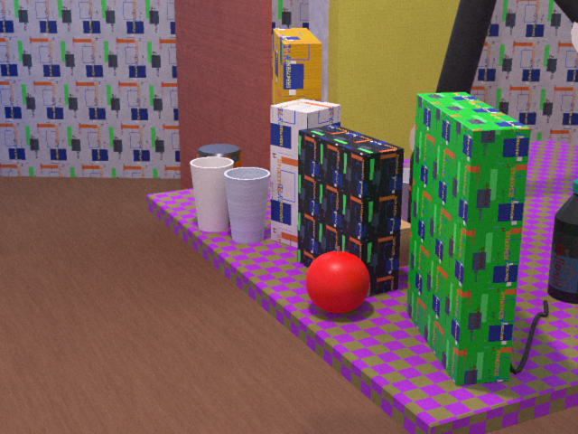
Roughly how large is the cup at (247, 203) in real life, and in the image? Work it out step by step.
Real size ≈ 11.9 cm
Opposite edges: (247, 167), (247, 243)
Size in the image = 243 − 167 = 76 px
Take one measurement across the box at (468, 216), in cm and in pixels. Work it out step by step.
Real size ≈ 31.6 cm
Opposite edges: (460, 384), (474, 97)
Size in the image = √((474 − 460)² + (384 − 97)²) = 287 px
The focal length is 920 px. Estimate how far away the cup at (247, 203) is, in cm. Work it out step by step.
Depth = focal length × real size ÷ size in the image = 920 × 11.9 ÷ 76 = 144.1 cm
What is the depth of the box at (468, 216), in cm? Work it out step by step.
Depth = focal length × real size ÷ size in the image = 920 × 31.6 ÷ 287 = 101.3 cm
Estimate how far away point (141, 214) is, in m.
4.121
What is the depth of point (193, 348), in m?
2.869
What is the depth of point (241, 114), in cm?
327.6
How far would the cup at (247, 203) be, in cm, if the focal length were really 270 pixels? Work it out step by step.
Depth = focal length × real size ÷ size in the image = 270 × 11.9 ÷ 76 = 42.3 cm
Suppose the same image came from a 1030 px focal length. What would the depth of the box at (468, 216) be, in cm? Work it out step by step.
Depth = focal length × real size ÷ size in the image = 1030 × 31.6 ÷ 287 = 113.4 cm
